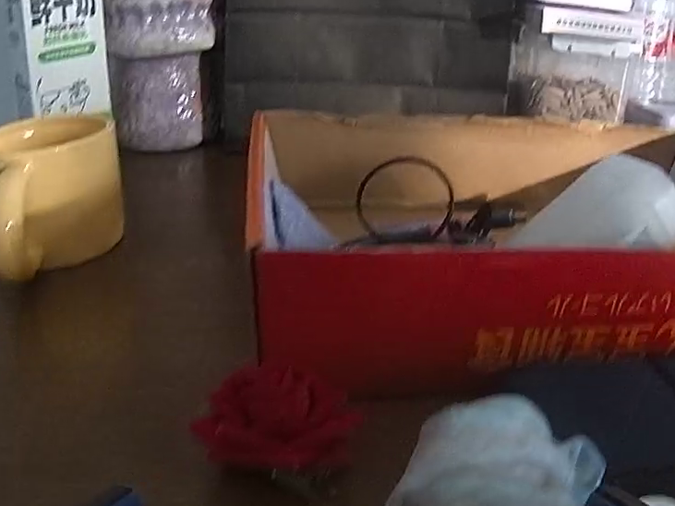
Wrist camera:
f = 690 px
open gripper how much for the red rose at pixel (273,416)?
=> 52 mm.
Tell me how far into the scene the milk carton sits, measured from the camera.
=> 494 mm.
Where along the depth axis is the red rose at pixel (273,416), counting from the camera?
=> 231 mm.
